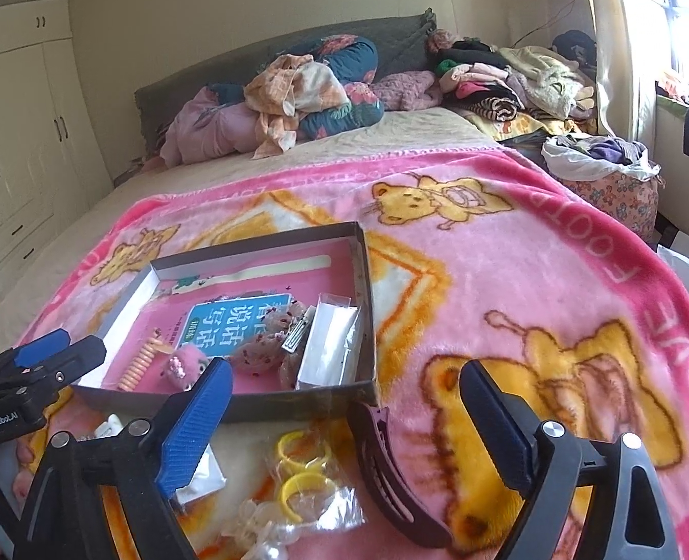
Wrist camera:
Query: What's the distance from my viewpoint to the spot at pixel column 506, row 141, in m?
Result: That's 1.207 m.
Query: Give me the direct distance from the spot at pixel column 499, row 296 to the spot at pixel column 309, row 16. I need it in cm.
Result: About 225.0 cm.
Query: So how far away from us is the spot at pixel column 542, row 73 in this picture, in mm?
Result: 1044 mm or so.
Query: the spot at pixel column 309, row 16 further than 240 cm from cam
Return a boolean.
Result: False
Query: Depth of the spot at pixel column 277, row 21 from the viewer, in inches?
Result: 62.2 in.
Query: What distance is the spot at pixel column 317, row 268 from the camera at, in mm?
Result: Estimated at 363 mm.
